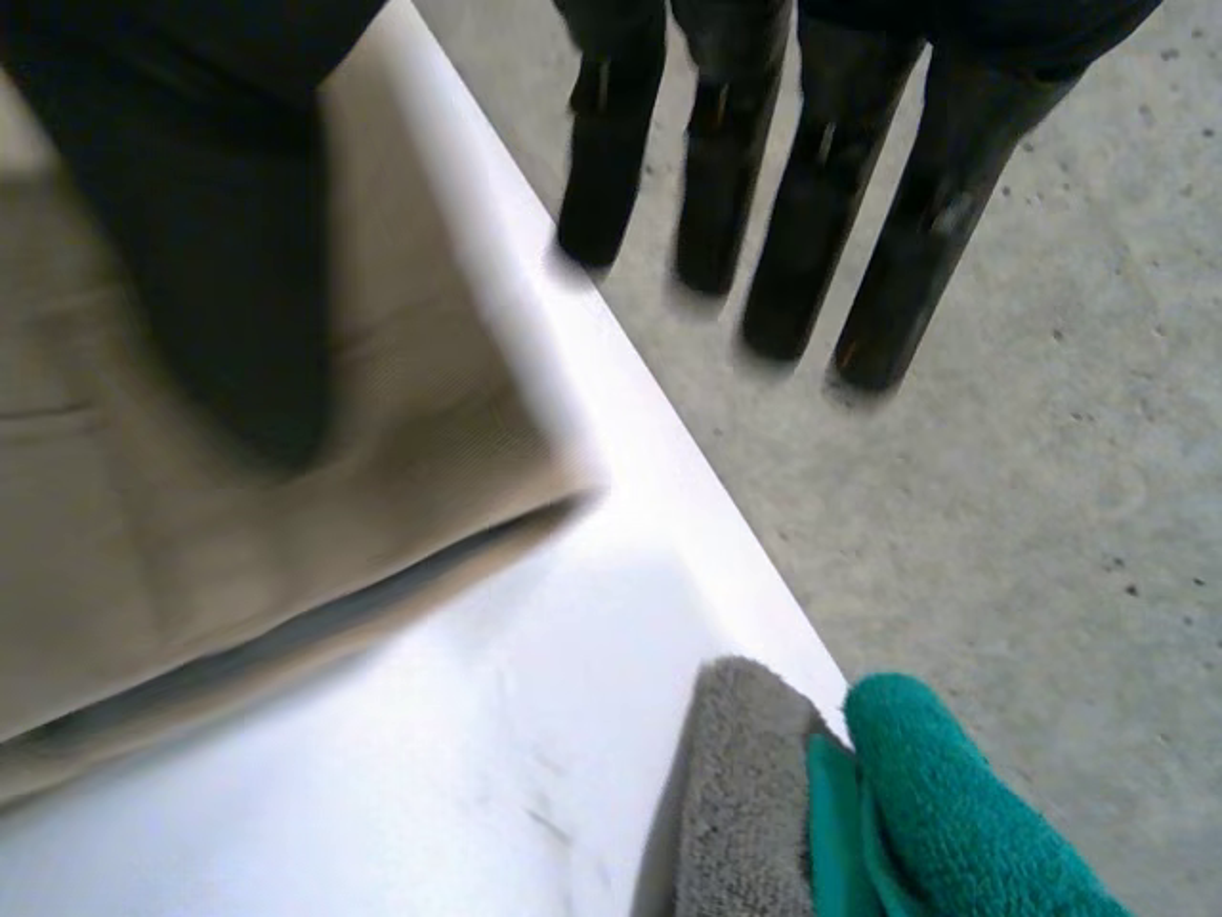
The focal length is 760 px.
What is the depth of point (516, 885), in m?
0.187
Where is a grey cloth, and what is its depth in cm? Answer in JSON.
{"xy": [745, 835], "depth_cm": 21.8}
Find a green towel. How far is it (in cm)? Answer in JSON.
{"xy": [978, 854], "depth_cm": 19.9}
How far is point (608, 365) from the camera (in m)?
0.481
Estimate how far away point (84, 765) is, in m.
0.122
